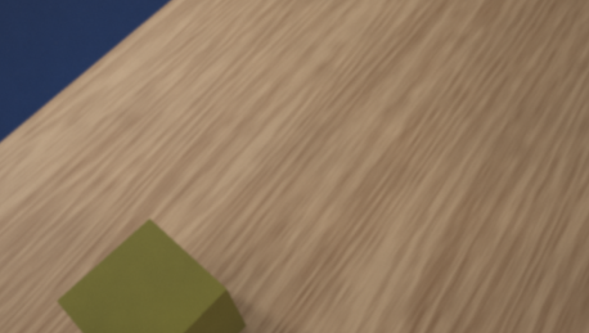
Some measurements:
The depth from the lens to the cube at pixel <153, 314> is 15.9 centimetres.
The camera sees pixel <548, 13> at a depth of 30.6 centimetres.
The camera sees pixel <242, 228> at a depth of 23.0 centimetres.
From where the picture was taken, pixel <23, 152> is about 27.0 centimetres away.
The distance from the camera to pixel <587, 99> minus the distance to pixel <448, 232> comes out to 4.1 centimetres.
